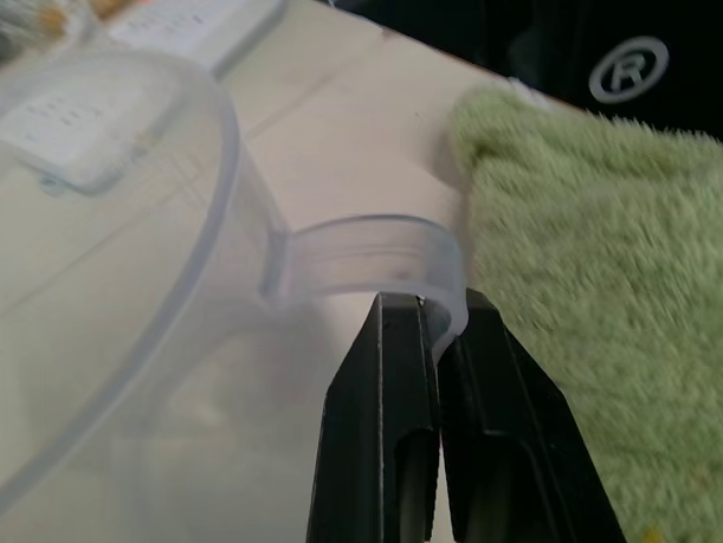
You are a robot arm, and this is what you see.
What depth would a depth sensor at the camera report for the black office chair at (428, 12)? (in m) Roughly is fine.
I can't spot any black office chair.

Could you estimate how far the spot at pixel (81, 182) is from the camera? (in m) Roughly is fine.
0.25 m.

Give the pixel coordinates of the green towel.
(595, 225)

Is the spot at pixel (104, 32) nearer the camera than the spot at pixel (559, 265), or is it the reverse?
The spot at pixel (559, 265), by the look of it.

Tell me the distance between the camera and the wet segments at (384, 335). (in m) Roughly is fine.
I can't tell, because I don't see any wet segments.

